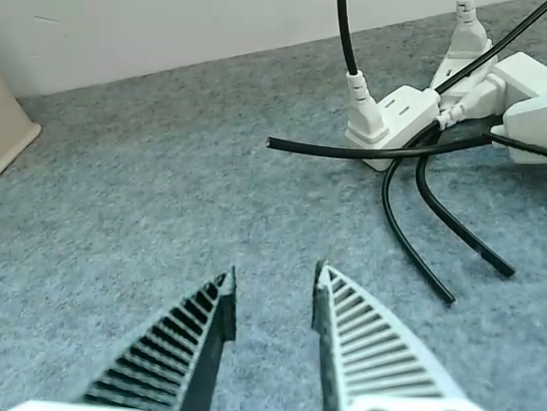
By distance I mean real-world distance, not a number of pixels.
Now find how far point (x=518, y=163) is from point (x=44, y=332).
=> 267 mm
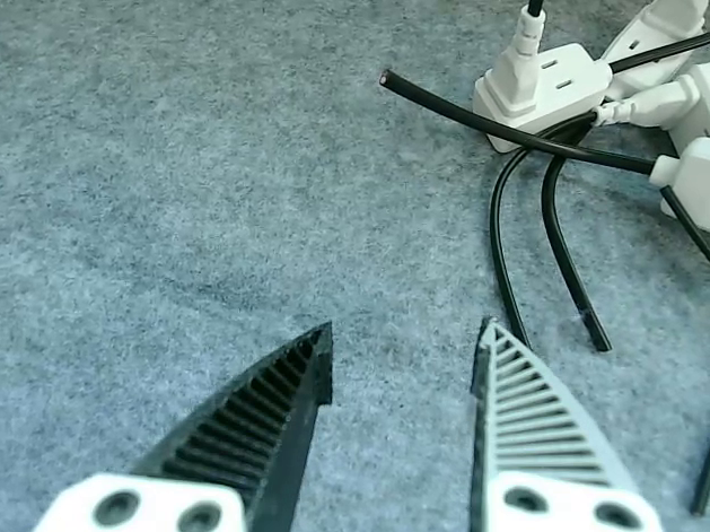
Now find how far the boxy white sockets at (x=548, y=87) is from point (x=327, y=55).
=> 112 mm
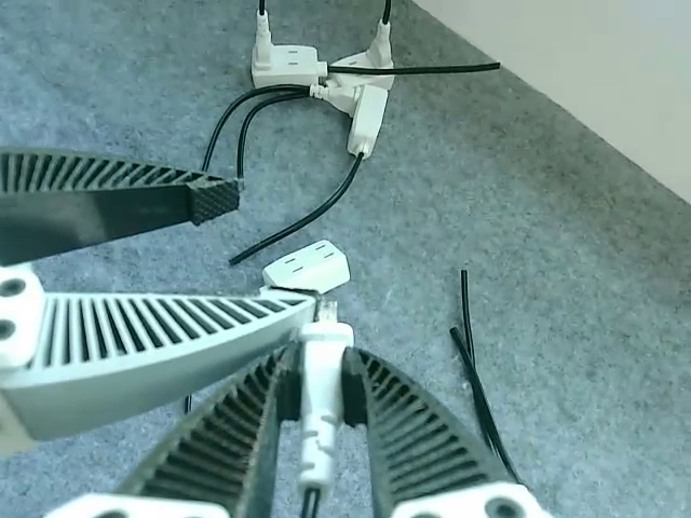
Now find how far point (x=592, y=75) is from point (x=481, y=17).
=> 108 mm
